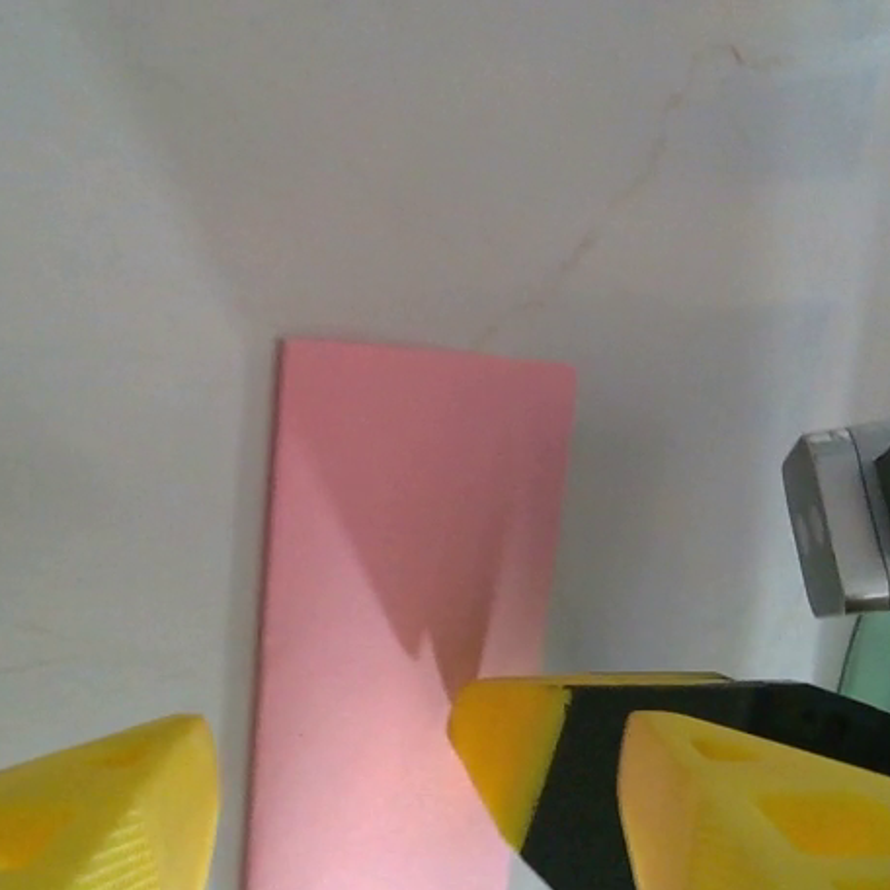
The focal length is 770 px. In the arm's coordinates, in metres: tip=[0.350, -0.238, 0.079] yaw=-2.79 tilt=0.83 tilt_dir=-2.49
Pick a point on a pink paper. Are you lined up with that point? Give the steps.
Pink paper: at (418, 457)
Spot straight below the gripper: (169, 615)
Error right in the picture ≈ 0.061 m
Error up in the picture ≈ 0.018 m
Picture right, in the arm's axes = (cos(yaw), sin(yaw)) = (cos(-2.79), sin(-2.79)) = (-0.939, -0.344)
Picture up, in the arm's axes = (-sin(yaw), cos(yaw)) = (0.344, -0.939)
Move = error right · picture right + error up · picture up = 0.061 · (-0.939, -0.344) + 0.018 · (0.344, -0.939) = (-0.051, -0.038) m
New position = tip + move = (0.350, -0.238) + (-0.051, -0.038) = (0.299, -0.276) m
Distance to move = √((-0.051)² + (-0.038)²) = 0.064 m
Lined up (within 0.02 m)? 0.064 ≥ 0.02, so no
